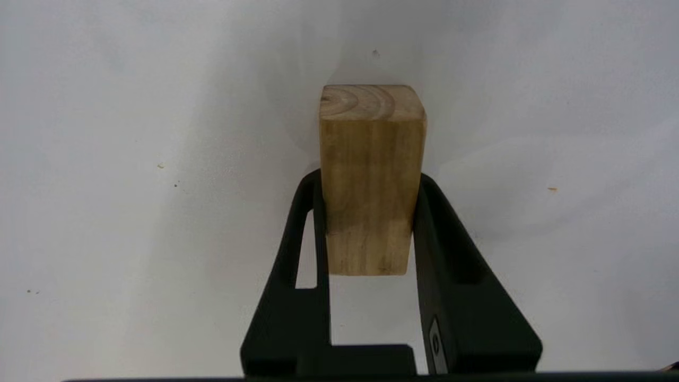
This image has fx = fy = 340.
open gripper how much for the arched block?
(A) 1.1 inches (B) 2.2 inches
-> A
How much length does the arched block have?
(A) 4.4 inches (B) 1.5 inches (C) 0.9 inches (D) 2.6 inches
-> D
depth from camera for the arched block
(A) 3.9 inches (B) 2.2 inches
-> A
